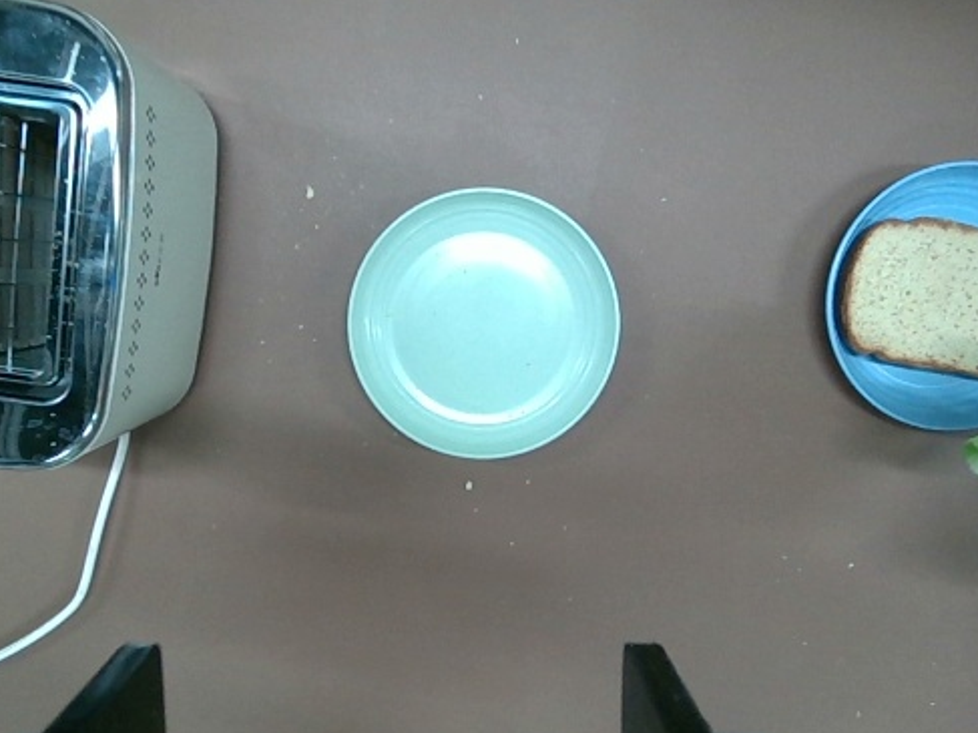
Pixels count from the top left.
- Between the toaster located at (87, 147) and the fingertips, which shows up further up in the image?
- The toaster located at (87, 147) is further up in the image.
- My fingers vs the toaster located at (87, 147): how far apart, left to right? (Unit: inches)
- Laterally, the toaster located at (87, 147) lies away from the gripper tips by 6.8 inches left.
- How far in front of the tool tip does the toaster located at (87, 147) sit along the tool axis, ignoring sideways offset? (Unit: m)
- The along-axis distance from the fingertips to the toaster located at (87, 147) works out to 0.247 meters.
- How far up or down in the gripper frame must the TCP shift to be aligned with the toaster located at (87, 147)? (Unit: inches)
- The gripper's vertical error to the toaster located at (87, 147), expressed in its own frame, is 6.0 inches up.
